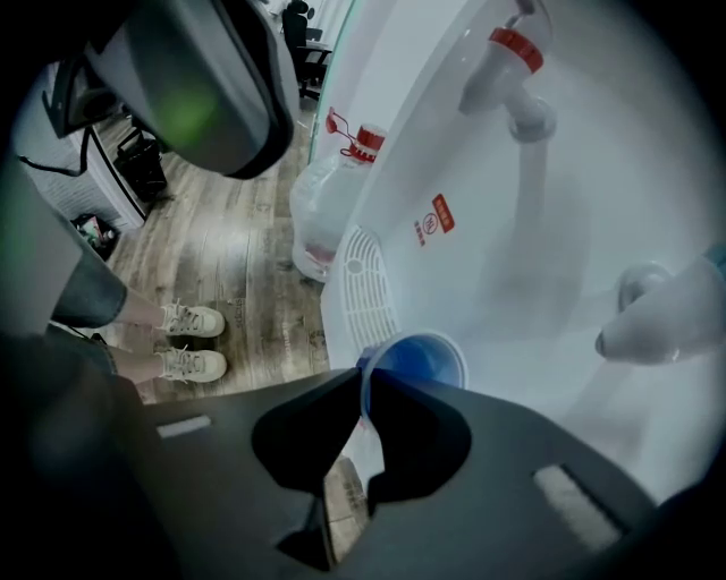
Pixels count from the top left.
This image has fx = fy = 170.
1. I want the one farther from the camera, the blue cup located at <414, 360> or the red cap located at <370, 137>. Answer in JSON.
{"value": "red cap"}
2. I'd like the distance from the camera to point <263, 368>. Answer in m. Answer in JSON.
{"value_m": 0.485}
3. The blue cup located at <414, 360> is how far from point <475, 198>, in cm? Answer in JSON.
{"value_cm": 13.2}
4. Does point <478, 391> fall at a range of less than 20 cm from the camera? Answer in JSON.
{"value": true}
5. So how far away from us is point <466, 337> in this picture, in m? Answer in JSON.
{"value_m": 0.113}
